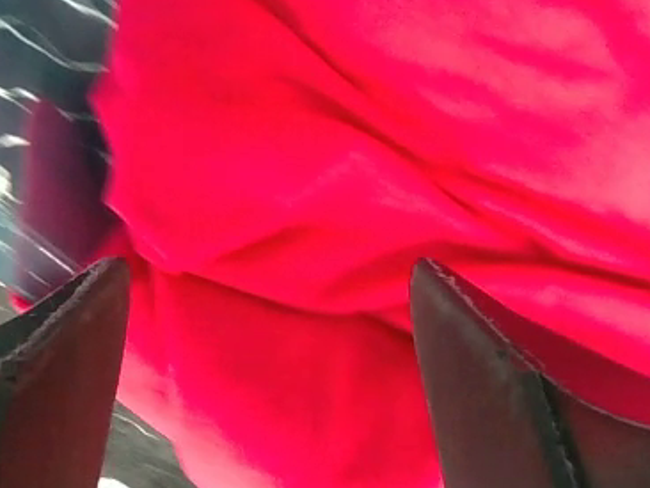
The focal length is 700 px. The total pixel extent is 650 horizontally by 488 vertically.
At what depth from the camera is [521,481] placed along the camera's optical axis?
0.090 m

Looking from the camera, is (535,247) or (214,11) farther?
(535,247)

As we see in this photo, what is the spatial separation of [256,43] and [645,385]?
12.7cm

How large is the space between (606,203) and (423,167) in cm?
5.2

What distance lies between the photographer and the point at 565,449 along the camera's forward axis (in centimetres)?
7.7

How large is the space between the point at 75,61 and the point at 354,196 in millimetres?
106

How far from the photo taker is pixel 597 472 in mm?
70

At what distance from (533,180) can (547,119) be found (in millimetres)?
17

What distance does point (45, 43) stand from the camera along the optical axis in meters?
0.216

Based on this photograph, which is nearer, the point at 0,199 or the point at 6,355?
the point at 6,355

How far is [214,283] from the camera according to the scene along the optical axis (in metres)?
0.182

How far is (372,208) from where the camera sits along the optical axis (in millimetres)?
189

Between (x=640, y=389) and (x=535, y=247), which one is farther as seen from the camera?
(x=535, y=247)

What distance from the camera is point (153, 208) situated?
0.529ft

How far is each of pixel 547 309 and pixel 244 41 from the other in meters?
0.114

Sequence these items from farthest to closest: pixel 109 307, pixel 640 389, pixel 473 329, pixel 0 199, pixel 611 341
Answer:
pixel 0 199 → pixel 611 341 → pixel 109 307 → pixel 473 329 → pixel 640 389

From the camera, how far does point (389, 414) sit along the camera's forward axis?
0.645 feet

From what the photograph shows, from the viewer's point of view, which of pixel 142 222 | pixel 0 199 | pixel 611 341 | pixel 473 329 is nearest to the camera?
pixel 473 329

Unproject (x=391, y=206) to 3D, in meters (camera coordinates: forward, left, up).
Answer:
(0.190, -0.018, 0.010)

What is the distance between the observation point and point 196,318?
17.8cm

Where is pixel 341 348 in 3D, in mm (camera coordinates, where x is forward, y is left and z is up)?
(197, -4, -29)

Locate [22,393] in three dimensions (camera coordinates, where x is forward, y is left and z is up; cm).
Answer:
(8.8, 3.9, -1.9)

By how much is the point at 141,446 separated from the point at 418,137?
0.209 m
